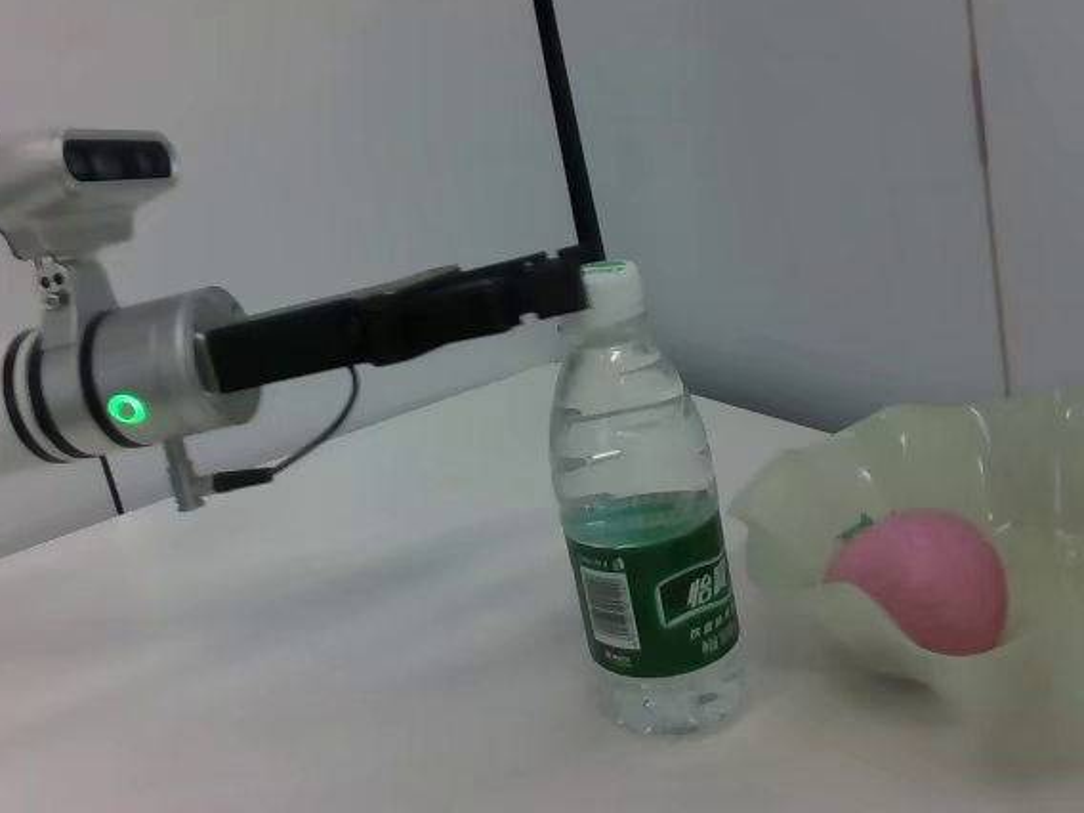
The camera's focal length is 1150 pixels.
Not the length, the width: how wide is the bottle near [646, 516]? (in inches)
Approx. 2.3 inches
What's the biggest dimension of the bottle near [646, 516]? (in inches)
Approx. 7.0 inches
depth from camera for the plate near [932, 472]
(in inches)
Approx. 20.8 inches
